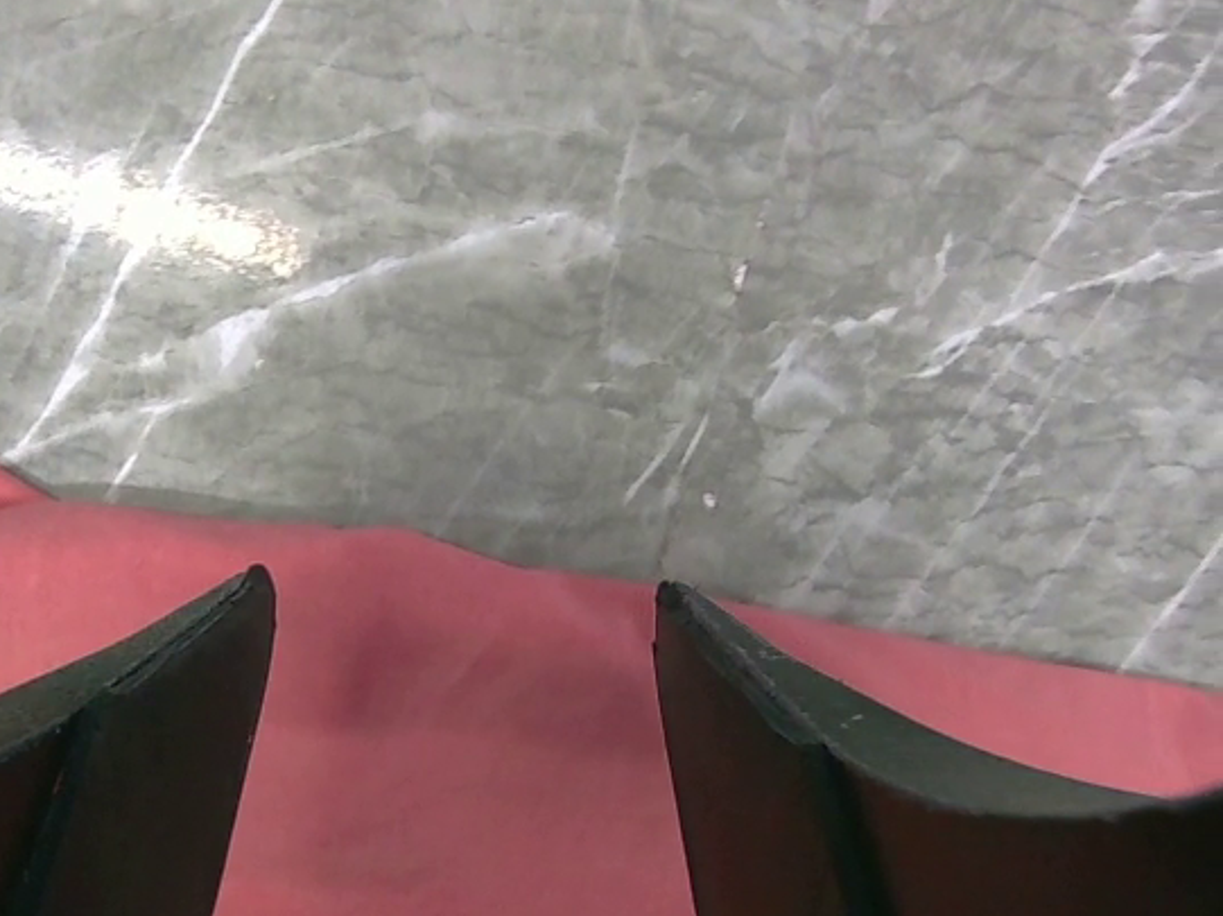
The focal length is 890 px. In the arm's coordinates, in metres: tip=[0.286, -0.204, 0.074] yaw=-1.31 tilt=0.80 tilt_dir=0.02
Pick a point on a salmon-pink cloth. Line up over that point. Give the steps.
Salmon-pink cloth: pixel (457, 860)
Spot straight below the gripper: (416, 548)
Offset right in the picture ≈ 0.012 m
Offset up in the picture ≈ -0.081 m
Picture right, in the arm's axes = (cos(yaw), sin(yaw)) = (cos(-1.31), sin(-1.31)) = (0.258, -0.966)
Picture up, in the arm's axes = (-sin(yaw), cos(yaw)) = (0.966, 0.258)
Move = offset right × picture right + offset up × picture up = 0.012 × (0.258, -0.966) + (-0.081) × (0.966, 0.258) = (-0.075, -0.032) m
Target = tip + move = (0.286, -0.204) + (-0.075, -0.032) = (0.211, -0.236) m
Length of the move = √((-0.075)² + (-0.032)²) = 0.082 m
Lined up before the move (within 0.02 m)? 0.082 ≥ 0.02, so no
